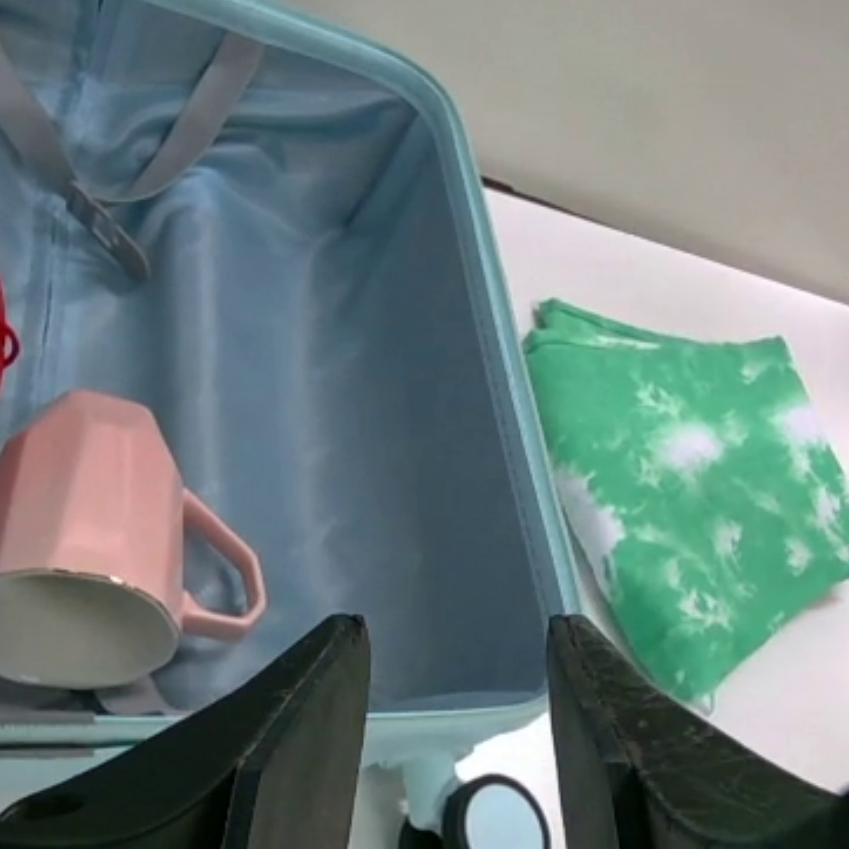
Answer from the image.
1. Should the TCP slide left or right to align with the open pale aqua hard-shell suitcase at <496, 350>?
Right
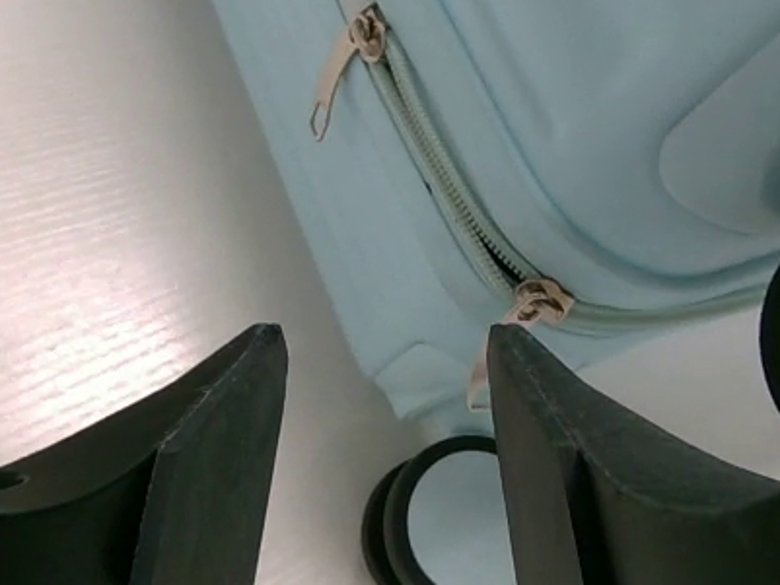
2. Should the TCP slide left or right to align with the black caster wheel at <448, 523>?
Right
